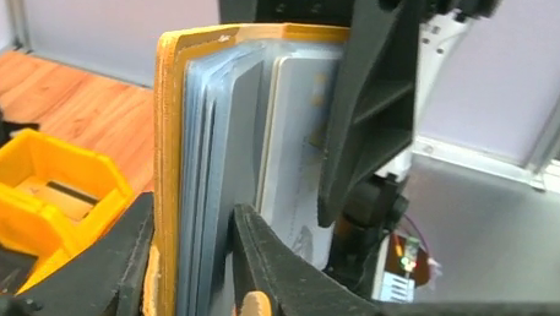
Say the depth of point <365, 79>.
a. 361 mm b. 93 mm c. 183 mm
c.

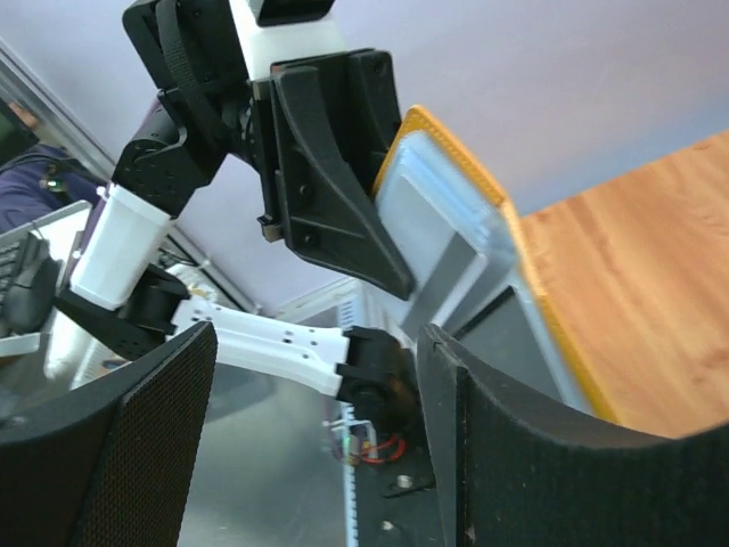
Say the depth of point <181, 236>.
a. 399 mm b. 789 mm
b.

